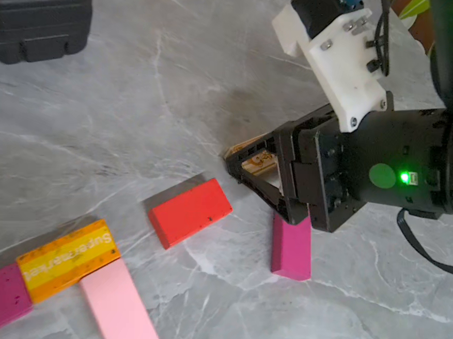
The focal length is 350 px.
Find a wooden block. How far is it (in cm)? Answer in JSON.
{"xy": [199, 208], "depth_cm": 26.7}
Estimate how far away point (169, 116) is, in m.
0.31
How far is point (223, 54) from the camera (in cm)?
36.0
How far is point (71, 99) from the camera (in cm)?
27.9
